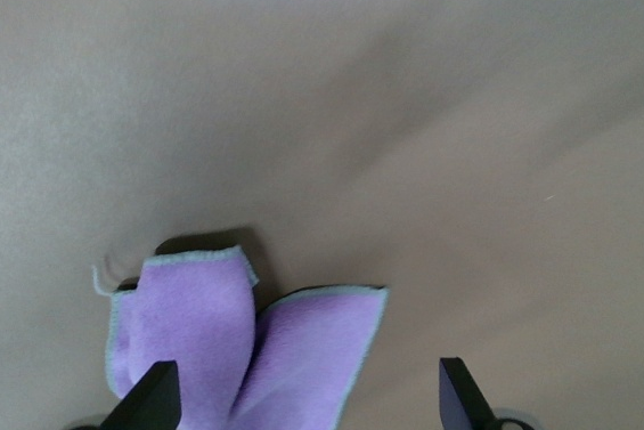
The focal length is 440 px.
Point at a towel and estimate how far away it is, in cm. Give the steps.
Position in the image: (267, 379)
Edge pixels: (111, 324), (349, 391)
Span in the image = √((349 - 111)² + (391 - 324)²) = 247 px
Actual span ≈ 16.7 cm
Depth = focal length × actual span / span in the image = 440 × 16.7 / 247 = 29.7 cm
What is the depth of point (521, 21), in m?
0.200
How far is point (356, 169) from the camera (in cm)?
23.6
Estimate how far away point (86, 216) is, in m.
0.247
